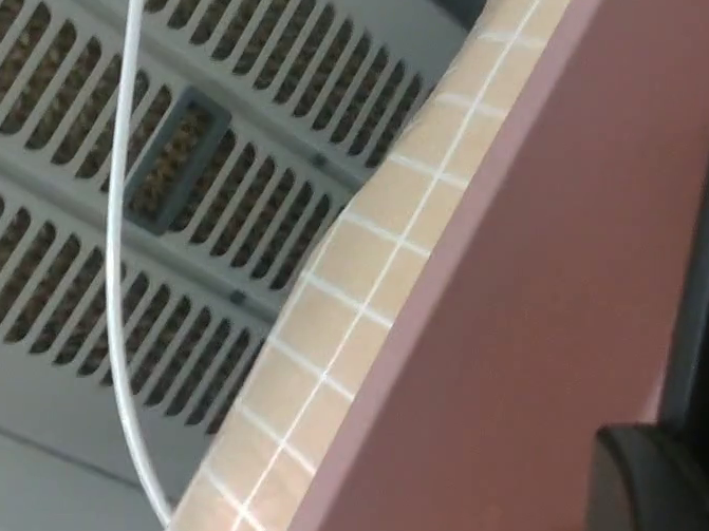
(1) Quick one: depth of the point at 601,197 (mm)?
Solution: That's 299 mm.
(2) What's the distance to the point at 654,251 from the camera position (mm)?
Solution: It's 311 mm away.
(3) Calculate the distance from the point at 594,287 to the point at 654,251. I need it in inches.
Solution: Roughly 1.0 in.
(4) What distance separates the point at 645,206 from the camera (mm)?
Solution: The depth is 307 mm.
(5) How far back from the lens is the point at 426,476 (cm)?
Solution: The depth is 28.5 cm.
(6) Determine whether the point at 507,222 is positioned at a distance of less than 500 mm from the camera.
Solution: yes
